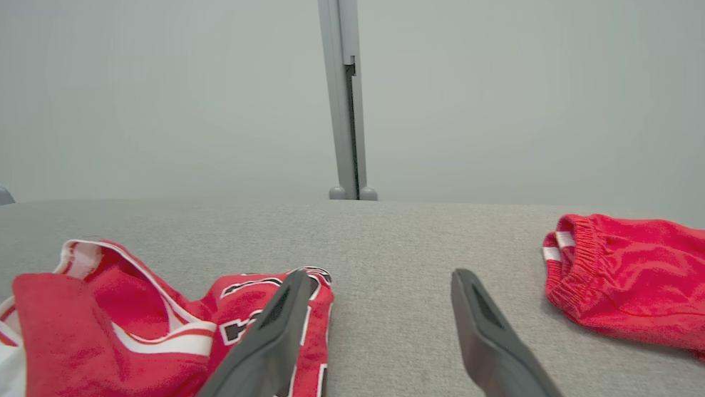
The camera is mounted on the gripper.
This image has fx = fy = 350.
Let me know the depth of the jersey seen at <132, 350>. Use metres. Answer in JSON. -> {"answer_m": 0.175}
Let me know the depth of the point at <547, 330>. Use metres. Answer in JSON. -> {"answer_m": 0.244}
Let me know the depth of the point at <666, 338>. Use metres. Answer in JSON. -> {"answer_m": 0.213}
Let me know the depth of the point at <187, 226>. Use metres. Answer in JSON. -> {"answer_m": 0.430}
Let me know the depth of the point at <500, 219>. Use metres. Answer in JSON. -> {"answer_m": 0.391}
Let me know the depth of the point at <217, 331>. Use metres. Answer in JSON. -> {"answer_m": 0.197}
